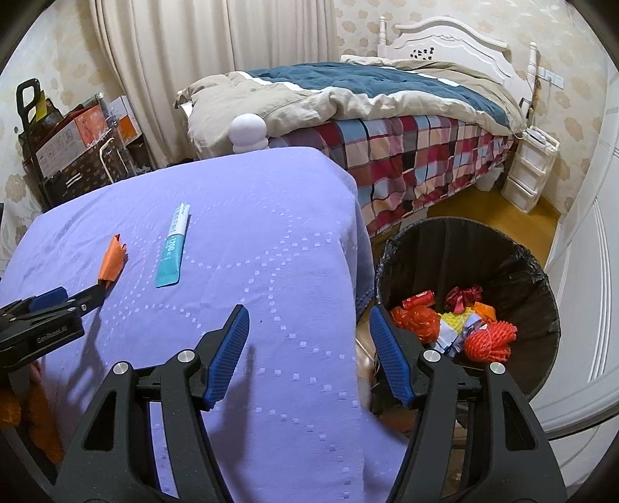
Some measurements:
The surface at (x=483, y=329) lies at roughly 10 inches from the camera.
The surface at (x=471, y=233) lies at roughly 12 inches from the camera.
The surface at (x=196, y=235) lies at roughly 8 inches from the camera.
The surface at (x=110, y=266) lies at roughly 6 inches from the camera.
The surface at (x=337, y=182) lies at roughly 10 inches from the camera.
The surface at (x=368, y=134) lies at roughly 19 inches from the camera.
